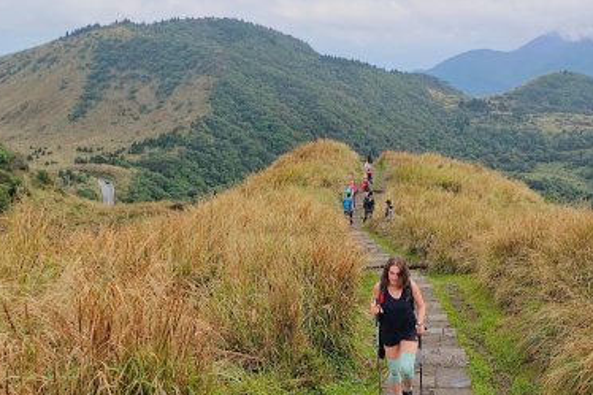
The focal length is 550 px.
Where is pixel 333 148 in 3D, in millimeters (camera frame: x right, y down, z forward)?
(1925, -2485, 27683)

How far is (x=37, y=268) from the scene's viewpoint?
569cm

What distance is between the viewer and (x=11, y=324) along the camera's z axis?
4.02m

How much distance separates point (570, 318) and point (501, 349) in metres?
1.32

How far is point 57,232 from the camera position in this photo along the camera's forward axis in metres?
7.29

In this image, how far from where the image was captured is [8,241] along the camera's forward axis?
618cm

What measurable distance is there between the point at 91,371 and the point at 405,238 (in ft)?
35.4

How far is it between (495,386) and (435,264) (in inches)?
227

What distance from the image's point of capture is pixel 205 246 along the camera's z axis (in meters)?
7.39

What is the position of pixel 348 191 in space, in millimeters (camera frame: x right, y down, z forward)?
(1676, -204, 17543)

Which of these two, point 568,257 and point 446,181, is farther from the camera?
point 446,181

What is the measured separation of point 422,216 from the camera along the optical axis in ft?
45.6

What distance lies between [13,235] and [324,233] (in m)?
4.34

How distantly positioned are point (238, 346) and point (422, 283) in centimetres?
583

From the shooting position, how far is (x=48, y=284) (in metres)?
5.16

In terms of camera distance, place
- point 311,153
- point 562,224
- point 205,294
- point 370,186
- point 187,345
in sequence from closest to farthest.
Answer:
1. point 187,345
2. point 205,294
3. point 562,224
4. point 370,186
5. point 311,153

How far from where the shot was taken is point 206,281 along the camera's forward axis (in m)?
6.93

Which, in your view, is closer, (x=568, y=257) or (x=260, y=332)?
(x=260, y=332)

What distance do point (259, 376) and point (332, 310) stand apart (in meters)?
1.36

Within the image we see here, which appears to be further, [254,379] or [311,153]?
[311,153]

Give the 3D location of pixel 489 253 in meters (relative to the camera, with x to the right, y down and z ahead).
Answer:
(3.50, 1.02, 9.73)

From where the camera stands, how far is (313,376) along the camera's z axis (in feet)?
19.2

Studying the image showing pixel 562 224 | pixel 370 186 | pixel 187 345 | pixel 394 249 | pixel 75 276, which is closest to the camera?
pixel 187 345
